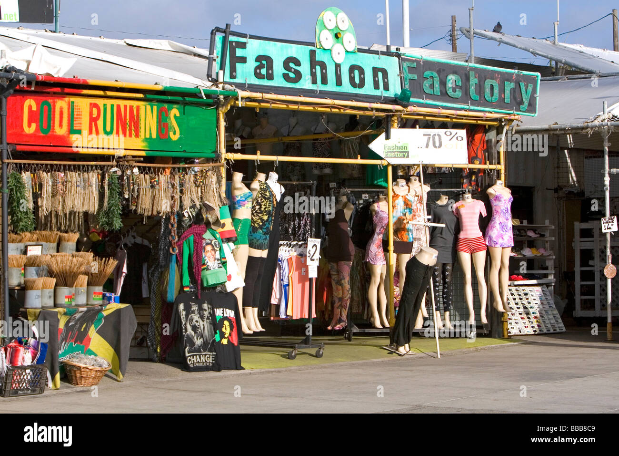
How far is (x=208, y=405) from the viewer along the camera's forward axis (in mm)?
7469

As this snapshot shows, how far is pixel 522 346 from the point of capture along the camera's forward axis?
12.4 m

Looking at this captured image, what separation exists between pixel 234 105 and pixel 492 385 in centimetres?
463

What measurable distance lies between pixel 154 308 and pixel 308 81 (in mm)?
3583

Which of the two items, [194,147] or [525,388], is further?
[194,147]

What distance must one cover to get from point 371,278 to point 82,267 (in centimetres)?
459

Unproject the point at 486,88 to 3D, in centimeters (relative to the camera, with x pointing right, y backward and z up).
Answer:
(276, -1290, 218)

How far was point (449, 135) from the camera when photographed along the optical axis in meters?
12.2

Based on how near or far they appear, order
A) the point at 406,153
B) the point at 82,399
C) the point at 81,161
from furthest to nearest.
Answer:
1. the point at 406,153
2. the point at 81,161
3. the point at 82,399

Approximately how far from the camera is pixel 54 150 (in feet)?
29.5

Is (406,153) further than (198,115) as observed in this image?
Yes

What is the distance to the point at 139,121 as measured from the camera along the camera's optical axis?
952 cm

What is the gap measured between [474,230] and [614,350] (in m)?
2.57

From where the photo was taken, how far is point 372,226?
12.3 meters

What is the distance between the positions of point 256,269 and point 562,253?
7916 mm

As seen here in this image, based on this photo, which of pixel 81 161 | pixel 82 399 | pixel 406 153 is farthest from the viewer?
pixel 406 153

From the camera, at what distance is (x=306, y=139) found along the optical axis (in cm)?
1301

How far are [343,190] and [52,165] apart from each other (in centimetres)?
449

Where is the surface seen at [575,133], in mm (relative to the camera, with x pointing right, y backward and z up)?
(4067, -12633, 1443)

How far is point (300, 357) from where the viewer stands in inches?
431

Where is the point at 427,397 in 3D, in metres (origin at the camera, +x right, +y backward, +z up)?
(1.11, -7.80, -1.59)

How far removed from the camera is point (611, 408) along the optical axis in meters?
6.88

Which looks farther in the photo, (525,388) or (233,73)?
(233,73)
